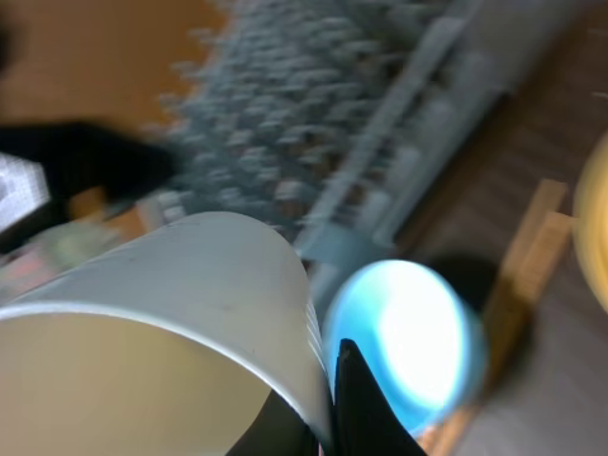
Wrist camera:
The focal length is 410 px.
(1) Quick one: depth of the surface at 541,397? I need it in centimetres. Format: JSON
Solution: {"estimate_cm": 25.2}
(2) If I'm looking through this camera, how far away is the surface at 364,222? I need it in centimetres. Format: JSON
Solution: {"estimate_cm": 32.0}
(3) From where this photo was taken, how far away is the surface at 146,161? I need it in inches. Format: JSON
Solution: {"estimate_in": 9.6}
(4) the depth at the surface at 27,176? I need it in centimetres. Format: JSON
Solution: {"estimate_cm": 15.7}
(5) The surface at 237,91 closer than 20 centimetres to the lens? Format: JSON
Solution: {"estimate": false}
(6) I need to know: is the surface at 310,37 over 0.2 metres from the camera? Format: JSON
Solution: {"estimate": true}
